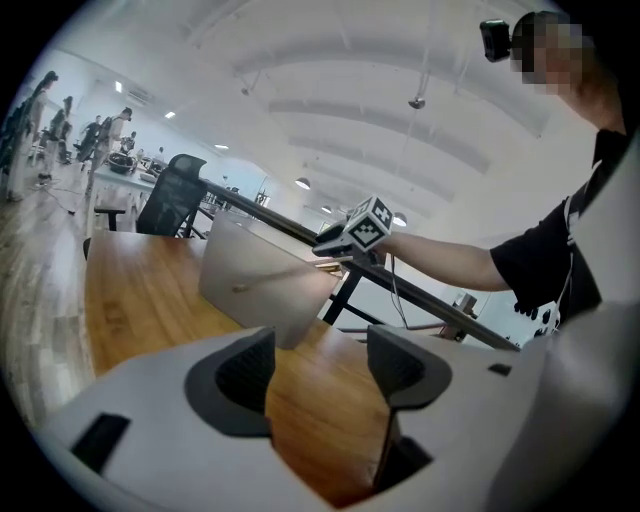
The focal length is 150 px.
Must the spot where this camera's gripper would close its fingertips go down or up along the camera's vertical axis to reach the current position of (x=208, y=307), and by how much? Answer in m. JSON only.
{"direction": "down", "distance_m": 0.087}

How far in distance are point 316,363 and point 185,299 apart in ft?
1.24

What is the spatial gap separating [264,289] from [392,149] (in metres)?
4.17

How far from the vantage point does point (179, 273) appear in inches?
14.58

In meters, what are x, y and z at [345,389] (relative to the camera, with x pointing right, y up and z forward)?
(0.061, -0.323, 0.286)

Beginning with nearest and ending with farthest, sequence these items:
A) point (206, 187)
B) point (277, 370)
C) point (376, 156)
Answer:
point (277, 370)
point (206, 187)
point (376, 156)

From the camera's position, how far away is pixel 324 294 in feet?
1.02

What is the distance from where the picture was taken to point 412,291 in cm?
58.9

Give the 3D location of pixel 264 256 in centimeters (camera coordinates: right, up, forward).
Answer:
(-11.5, -0.4, 30.2)

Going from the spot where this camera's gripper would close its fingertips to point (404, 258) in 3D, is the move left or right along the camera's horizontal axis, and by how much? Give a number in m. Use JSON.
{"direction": "right", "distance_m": 0.187}

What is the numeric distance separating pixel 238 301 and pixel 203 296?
12.9 cm

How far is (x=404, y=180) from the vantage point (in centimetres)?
381.0

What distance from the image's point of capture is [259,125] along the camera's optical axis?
11.024ft

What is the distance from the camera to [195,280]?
0.39 metres

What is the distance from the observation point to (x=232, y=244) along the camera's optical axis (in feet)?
1.02

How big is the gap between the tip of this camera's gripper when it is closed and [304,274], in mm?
190

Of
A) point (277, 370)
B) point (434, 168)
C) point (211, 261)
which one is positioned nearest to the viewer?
point (277, 370)

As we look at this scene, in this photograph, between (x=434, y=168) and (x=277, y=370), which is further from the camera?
(x=434, y=168)

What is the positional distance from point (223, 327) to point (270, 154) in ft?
17.83

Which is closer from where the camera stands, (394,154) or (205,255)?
(205,255)

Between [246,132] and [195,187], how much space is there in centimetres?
416.0

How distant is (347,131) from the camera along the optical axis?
3.10m

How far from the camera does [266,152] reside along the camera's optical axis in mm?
4137

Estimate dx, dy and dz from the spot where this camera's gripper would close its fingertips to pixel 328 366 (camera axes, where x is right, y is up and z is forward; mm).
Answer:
(14, -244, 235)

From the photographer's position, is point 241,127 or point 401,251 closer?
point 401,251

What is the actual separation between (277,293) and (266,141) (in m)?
5.38

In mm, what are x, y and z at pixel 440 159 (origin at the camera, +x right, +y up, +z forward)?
(2619, 2070, 2434)
